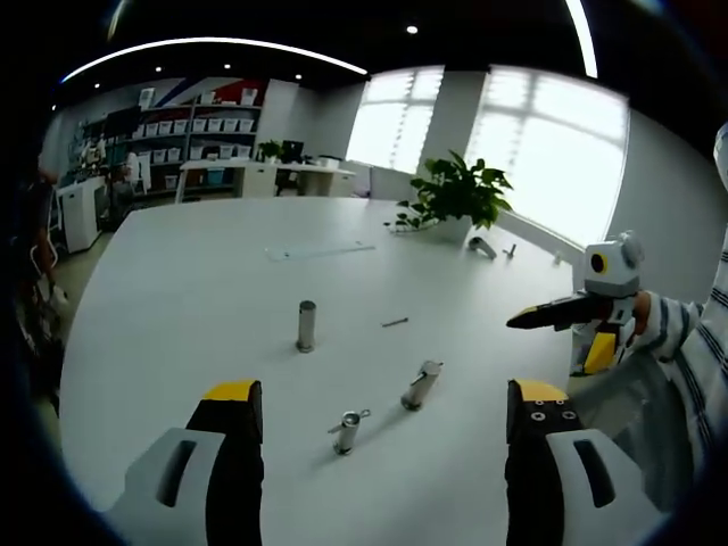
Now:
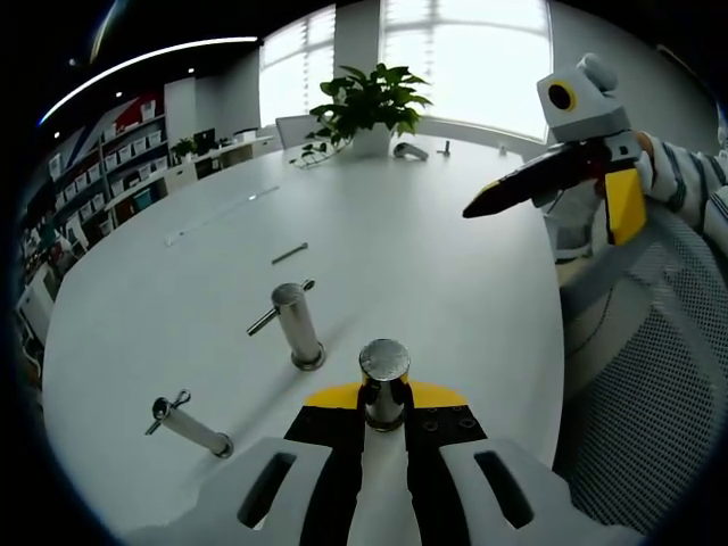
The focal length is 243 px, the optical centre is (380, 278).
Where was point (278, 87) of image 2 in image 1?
[372, 127]
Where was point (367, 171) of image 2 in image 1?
[447, 258]
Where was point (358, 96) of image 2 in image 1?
[456, 183]
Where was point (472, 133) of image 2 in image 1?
[536, 234]
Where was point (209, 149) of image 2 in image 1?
[293, 161]
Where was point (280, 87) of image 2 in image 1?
[374, 128]
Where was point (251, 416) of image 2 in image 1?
[366, 427]
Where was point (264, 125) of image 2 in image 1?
[348, 159]
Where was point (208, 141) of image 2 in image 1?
[294, 153]
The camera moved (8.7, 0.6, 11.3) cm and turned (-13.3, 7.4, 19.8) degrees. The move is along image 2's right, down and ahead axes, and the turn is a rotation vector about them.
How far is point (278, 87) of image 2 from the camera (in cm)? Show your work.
Same point in image 1: (372, 127)
Lens distortion: too large to triangulate
Depth ≈ 258.9 cm
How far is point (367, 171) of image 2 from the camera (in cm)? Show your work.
Same point in image 1: (447, 258)
Lens distortion: too large to triangulate
Depth ≈ 59.9 cm
